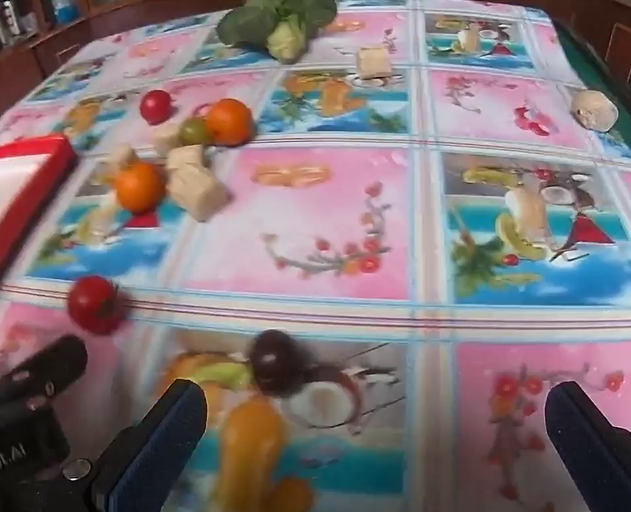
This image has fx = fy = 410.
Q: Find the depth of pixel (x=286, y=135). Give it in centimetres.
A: 29.7 cm.
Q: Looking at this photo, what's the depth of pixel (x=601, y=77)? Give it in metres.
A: 0.342 m.
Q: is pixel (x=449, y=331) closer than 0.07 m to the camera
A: No.
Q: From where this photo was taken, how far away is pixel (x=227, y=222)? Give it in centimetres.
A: 24.2 cm.
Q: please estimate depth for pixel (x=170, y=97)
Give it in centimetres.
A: 34.4 cm.
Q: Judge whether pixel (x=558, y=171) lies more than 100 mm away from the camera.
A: Yes.
